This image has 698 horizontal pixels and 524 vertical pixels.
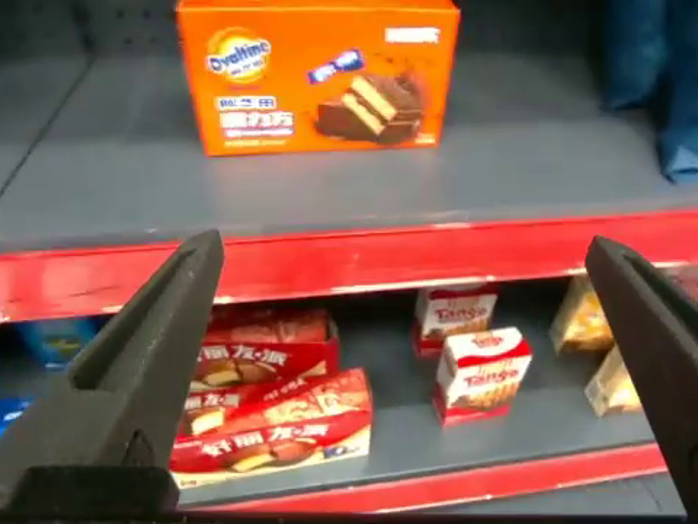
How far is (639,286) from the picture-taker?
98 mm

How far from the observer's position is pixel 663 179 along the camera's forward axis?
0.345 meters

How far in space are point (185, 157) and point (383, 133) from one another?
14.9 cm

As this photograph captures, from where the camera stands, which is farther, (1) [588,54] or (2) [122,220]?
(1) [588,54]

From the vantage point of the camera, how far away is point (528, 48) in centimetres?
56.5

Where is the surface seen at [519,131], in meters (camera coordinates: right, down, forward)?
(0.146, -0.111, 0.399)

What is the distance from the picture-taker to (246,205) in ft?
1.035

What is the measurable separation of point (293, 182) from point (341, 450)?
395 millimetres

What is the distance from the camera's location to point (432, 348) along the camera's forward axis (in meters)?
0.709

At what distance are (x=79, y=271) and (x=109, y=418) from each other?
254 mm

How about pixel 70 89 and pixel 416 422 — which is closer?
pixel 70 89

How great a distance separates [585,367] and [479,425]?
0.674ft

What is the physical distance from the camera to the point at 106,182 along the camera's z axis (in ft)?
1.104

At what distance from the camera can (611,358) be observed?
0.613 meters

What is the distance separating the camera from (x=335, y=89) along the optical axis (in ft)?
1.104

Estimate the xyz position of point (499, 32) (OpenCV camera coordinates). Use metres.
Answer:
(0.179, -0.273, 0.556)

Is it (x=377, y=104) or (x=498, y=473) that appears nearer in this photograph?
(x=377, y=104)
